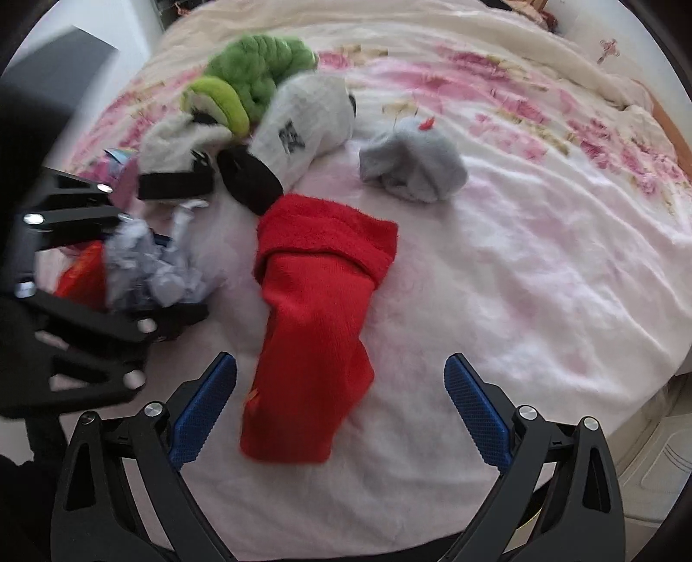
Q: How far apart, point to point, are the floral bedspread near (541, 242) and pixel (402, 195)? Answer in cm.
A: distance from the floral bedspread near (541, 242) to pixel (402, 195) is roughly 10.5 centimetres
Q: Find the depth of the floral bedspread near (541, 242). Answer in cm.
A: The floral bedspread near (541, 242) has a depth from the camera of 14.5 centimetres.
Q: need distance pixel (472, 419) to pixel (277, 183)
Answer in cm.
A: The distance of pixel (472, 419) from pixel (277, 183) is about 15.3 centimetres.
